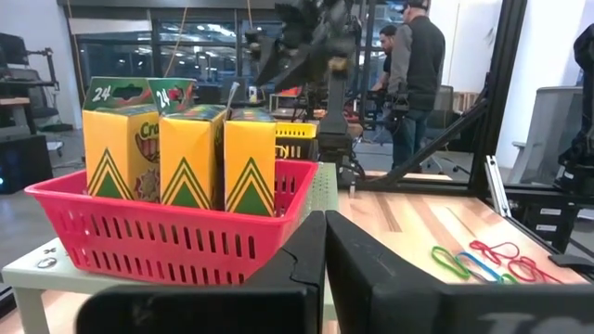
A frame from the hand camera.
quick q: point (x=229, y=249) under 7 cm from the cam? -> no
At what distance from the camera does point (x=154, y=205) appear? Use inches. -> I'd say 6.1 in.
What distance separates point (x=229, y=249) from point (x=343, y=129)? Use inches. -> The distance is about 23.8 in.
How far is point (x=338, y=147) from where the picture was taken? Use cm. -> Point (x=338, y=147) sits about 74.2 cm away.
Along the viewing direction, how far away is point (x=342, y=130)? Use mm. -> 731 mm, roughly.
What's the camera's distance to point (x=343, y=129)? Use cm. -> It's 73.1 cm away.
